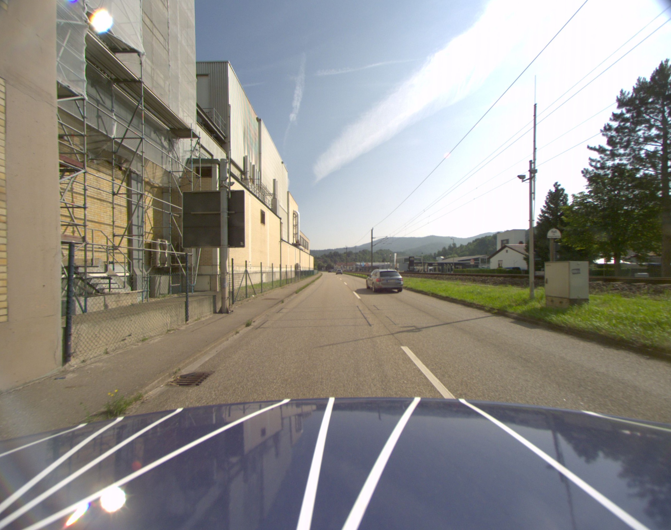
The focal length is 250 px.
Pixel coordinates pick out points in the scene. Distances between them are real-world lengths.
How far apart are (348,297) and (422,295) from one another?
425 cm

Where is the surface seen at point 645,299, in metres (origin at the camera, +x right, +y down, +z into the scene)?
(8.73, 0.98, 7.24)

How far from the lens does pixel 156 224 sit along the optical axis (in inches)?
494

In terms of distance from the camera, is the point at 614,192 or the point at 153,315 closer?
the point at 153,315

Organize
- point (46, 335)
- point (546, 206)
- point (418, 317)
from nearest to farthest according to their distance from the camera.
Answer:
point (46, 335) → point (418, 317) → point (546, 206)

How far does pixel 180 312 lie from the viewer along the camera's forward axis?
6.59m

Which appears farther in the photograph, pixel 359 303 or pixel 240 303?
pixel 359 303

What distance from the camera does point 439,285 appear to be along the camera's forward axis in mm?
17424

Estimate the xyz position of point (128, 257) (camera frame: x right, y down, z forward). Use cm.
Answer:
(-894, -31, 1081)

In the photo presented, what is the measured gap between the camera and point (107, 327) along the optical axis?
14.6 feet

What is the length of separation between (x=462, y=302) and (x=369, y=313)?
12.8 feet

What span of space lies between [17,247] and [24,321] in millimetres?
949

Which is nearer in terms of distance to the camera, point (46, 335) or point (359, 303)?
point (46, 335)

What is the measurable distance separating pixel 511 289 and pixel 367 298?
6677 mm

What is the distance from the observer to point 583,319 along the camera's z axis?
603cm

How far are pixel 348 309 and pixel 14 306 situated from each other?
8677 millimetres

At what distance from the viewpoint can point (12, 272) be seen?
3.09 m

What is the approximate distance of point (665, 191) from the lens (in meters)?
19.8

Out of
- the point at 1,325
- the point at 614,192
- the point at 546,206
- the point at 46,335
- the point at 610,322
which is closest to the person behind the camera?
the point at 1,325

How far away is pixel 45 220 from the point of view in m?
3.47

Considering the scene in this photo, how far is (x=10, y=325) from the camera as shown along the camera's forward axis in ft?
10.0

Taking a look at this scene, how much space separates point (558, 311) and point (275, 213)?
27.0 m

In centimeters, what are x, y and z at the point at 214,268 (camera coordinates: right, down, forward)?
(-653, 18, 1357)
